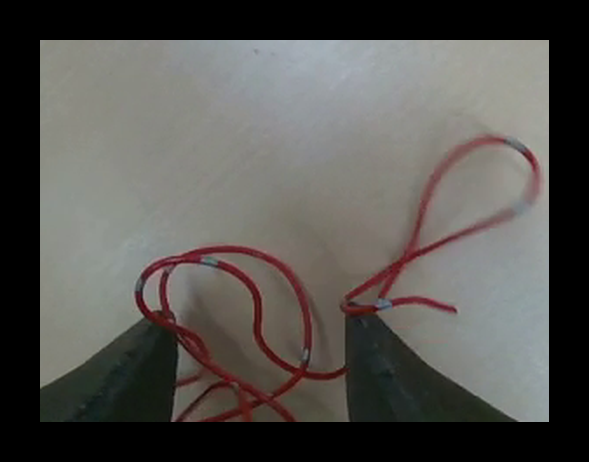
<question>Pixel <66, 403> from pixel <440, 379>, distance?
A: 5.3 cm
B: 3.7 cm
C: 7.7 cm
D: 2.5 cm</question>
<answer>A</answer>
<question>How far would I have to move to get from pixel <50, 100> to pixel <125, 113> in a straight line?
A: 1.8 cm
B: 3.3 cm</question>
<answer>A</answer>
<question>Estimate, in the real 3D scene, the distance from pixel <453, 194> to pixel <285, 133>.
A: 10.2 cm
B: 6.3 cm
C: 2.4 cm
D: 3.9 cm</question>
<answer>D</answer>
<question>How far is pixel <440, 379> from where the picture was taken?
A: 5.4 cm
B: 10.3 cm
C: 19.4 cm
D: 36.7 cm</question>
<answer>B</answer>
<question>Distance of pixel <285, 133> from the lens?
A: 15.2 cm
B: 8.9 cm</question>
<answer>A</answer>
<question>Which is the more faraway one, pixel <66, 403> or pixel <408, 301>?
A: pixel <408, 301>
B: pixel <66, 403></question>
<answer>A</answer>
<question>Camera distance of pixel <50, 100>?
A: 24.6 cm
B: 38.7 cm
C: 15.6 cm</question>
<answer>C</answer>
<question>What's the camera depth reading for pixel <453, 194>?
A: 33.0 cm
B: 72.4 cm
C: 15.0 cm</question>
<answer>C</answer>
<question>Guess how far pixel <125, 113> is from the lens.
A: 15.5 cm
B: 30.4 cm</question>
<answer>A</answer>
